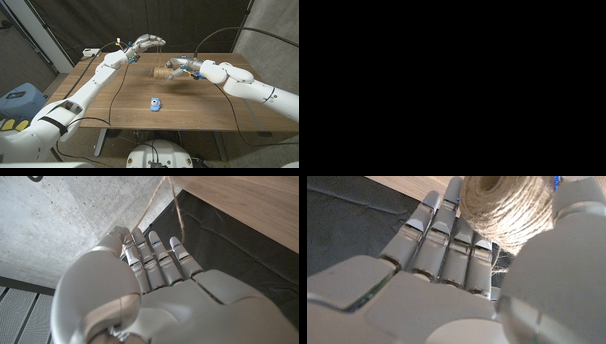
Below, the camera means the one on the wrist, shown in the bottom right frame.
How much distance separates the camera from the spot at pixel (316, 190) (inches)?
Approximately 17.3 in.
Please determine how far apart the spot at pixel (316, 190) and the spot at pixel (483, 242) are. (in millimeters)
Approximately 504 mm.
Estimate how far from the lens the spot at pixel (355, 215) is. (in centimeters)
Approximately 49.4 cm.
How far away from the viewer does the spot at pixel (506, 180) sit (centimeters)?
Approximately 9.8 cm.
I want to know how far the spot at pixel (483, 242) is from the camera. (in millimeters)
Approximately 128 mm.
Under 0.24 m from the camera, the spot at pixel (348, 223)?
No.
